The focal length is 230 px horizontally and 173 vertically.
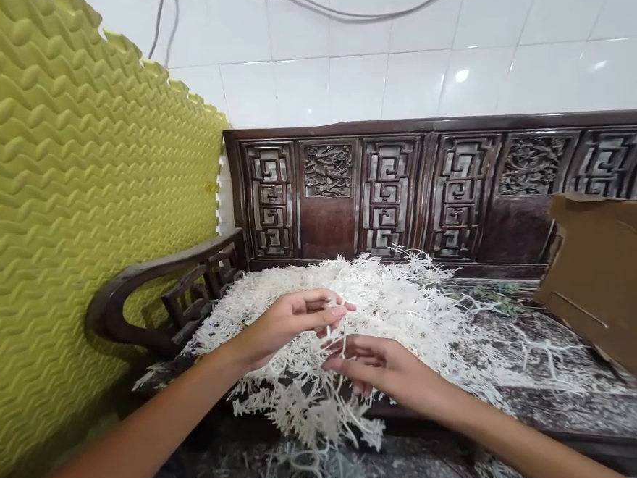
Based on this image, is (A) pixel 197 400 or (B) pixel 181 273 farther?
(B) pixel 181 273

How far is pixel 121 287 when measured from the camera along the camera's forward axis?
1.134ft

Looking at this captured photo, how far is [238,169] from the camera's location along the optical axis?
28.68 inches

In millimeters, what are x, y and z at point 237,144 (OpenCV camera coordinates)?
(-251, -389, 706)

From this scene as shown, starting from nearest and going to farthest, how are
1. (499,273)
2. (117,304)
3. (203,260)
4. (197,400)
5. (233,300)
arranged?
(197,400) < (117,304) < (203,260) < (233,300) < (499,273)

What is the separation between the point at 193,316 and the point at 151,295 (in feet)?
0.398

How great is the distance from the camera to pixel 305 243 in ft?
2.641

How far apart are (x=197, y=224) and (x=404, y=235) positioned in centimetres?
67.1

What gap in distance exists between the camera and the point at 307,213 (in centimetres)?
75.5

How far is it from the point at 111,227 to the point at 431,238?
80.8cm

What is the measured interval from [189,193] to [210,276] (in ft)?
0.971

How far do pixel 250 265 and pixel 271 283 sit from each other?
0.191m

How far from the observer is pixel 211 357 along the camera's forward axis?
0.659ft

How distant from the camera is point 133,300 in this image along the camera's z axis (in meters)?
0.462

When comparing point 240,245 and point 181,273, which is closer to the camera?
point 181,273

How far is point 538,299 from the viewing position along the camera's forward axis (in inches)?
25.76

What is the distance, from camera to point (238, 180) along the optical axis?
74.3 cm

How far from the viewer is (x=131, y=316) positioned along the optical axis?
0.466m

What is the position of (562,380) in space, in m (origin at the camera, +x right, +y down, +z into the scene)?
(0.440, 0.338, 0.414)

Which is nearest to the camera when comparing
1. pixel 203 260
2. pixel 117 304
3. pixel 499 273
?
pixel 117 304

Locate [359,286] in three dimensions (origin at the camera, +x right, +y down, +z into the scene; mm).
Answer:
(110, 167, 606)

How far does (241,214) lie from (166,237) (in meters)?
0.284
